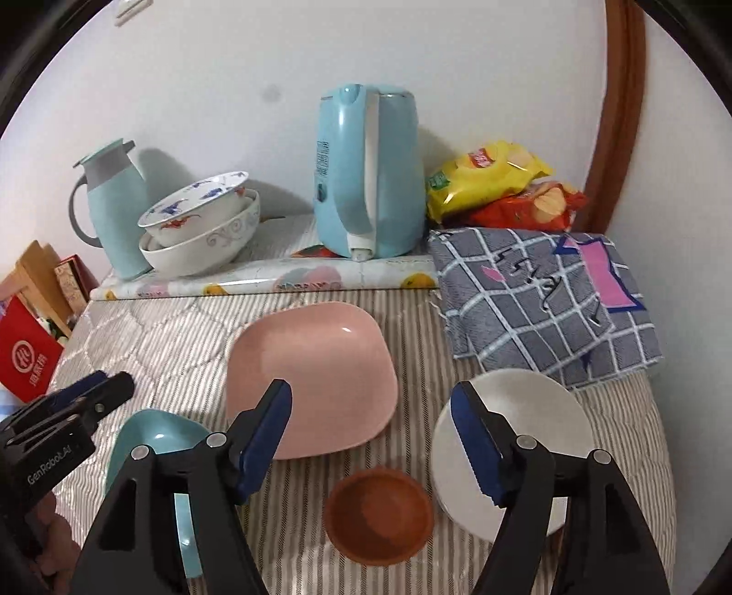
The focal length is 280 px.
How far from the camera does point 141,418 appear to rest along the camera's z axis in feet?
0.54

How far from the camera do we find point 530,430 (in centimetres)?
18.0

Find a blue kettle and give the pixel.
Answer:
(366, 174)

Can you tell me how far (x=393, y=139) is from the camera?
0.25m

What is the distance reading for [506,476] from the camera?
63 millimetres

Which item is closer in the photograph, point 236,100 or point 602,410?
point 602,410

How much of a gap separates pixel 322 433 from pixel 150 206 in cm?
46.0

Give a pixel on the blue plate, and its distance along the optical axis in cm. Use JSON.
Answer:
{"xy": [156, 430], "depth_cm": 17.0}

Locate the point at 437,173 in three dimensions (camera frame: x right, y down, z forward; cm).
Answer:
(9.3, -19.6, 35.6)

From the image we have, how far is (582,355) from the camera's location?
23.1 centimetres

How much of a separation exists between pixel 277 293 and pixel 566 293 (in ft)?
1.08

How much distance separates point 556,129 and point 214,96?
1.825 ft

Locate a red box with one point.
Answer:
(28,362)

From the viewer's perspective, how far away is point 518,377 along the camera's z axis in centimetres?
18.2

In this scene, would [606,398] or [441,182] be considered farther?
[441,182]

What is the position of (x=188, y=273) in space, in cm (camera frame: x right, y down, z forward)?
(-23.8, -5.1, 30.9)

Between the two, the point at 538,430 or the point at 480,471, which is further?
the point at 538,430

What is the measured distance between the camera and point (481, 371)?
24.8 cm

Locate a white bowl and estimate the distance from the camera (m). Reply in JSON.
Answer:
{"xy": [517, 412], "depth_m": 0.186}

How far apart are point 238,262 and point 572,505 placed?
424mm

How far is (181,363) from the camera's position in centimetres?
26.2

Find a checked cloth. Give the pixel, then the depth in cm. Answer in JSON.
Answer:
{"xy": [540, 293], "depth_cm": 25.3}

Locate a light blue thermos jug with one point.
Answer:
(115, 206)
